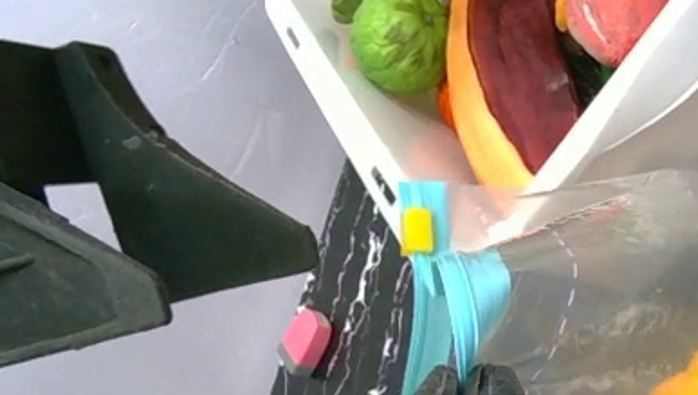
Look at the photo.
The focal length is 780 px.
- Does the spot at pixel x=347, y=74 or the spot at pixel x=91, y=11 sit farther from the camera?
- The spot at pixel x=91, y=11
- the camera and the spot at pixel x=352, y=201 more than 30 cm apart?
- Yes
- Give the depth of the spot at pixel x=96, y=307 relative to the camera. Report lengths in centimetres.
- 20.1 cm
